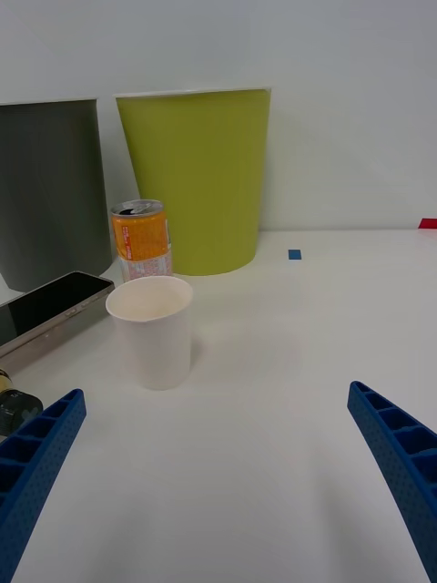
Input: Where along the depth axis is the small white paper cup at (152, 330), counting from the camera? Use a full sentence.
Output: The small white paper cup at (152, 330) appears at a camera distance of 26.9 cm.
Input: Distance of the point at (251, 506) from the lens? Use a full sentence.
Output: The point at (251, 506) appears at a camera distance of 22.2 cm.
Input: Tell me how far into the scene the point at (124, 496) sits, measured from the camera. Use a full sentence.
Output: From where the picture was taken, the point at (124, 496) is about 23.2 cm away.
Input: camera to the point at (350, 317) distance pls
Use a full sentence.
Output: The z-distance from the camera to the point at (350, 317) is 39.6 cm.
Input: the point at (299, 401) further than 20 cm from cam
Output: yes
